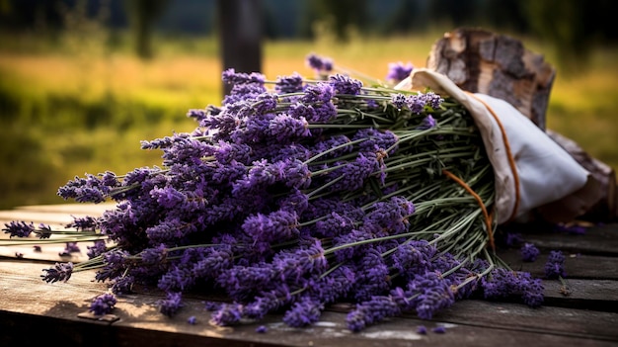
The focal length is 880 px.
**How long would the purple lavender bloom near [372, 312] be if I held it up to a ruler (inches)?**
~1.7 inches

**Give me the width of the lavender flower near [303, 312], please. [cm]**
~2.0 centimeters

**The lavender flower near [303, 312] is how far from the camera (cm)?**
~70.9 centimeters

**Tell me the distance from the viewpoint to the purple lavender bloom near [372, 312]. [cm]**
~71.5 centimeters

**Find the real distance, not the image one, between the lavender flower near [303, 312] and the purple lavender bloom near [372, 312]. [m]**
~0.056 meters

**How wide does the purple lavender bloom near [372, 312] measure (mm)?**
~20 millimeters

